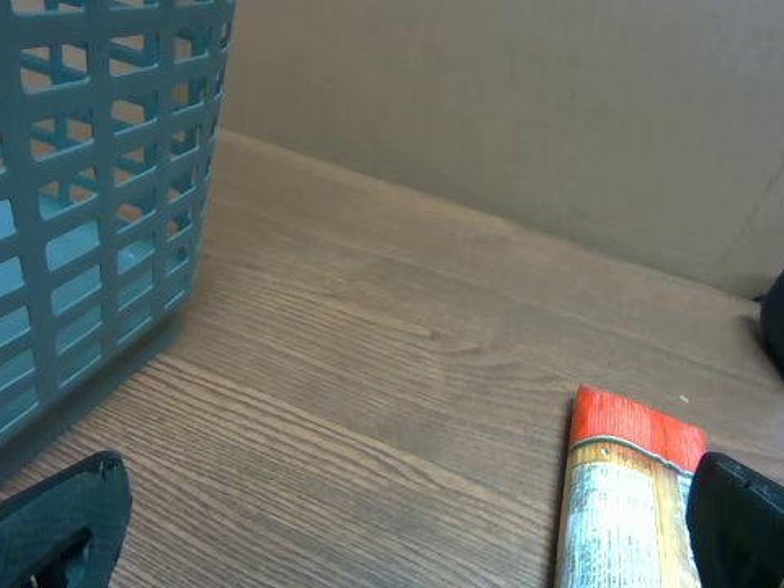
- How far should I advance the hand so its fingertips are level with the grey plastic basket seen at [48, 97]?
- Around 11.0 cm
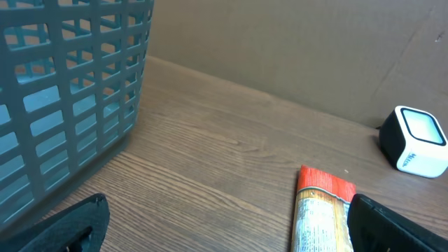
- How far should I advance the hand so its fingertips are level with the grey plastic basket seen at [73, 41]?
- Around 11.0 cm
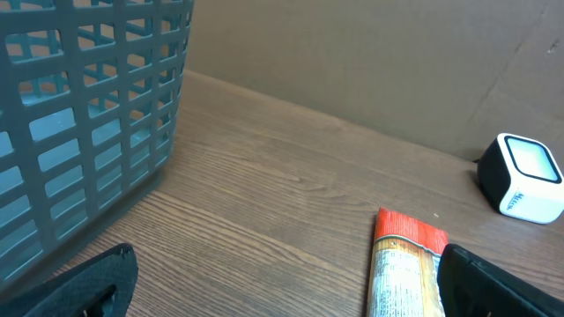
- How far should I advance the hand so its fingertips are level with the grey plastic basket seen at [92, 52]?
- Around 11.0 cm
